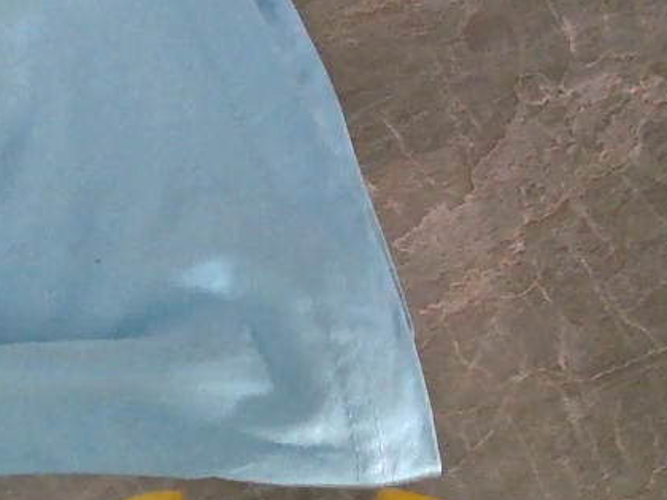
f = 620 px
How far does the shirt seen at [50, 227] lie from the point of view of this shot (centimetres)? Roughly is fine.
19 cm from the camera.
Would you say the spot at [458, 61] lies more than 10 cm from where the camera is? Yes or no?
yes
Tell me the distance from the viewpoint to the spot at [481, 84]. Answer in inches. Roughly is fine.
I'd estimate 8 in.
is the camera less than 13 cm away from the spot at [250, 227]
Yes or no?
no
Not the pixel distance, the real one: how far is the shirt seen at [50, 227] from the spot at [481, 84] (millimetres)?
roughly 140 mm
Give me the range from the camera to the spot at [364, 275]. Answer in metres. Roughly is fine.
Looks like 0.19 m.
